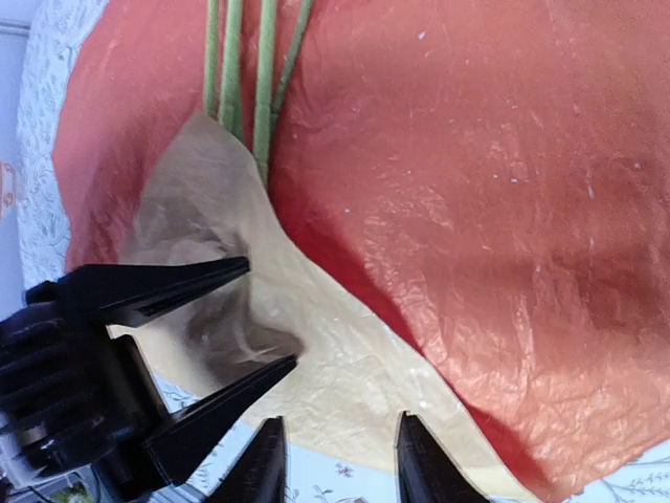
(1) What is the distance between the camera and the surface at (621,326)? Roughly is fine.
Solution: 4 in.
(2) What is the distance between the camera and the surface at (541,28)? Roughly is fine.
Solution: 4 in.
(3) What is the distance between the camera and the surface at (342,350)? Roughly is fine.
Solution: 6 in.
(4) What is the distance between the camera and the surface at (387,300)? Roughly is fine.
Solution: 6 in.
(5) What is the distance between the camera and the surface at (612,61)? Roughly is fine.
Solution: 4 in.
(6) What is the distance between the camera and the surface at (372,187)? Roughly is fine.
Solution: 6 in.
